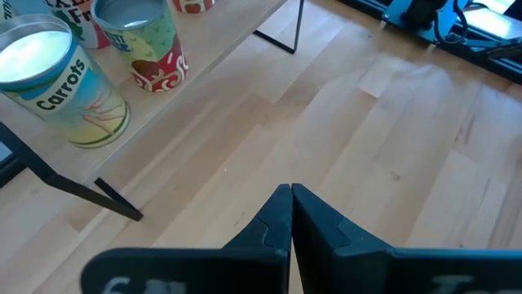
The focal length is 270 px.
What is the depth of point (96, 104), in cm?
22.9
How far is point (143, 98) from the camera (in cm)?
29.0
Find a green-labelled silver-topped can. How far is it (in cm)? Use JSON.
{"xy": [53, 82], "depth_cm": 18.9}
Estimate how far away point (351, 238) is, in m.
0.06
